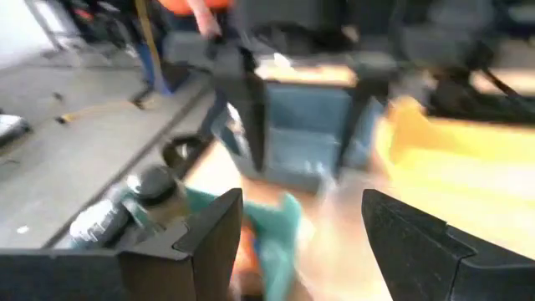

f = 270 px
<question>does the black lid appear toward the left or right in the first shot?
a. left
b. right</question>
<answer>a. left</answer>
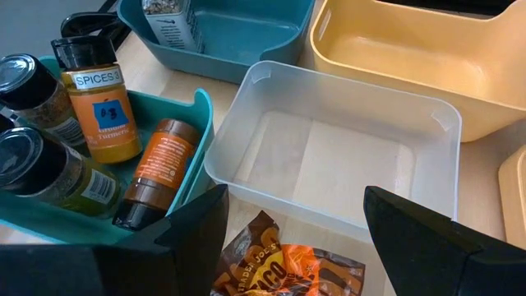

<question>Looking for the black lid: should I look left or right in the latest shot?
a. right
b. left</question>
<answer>b. left</answer>
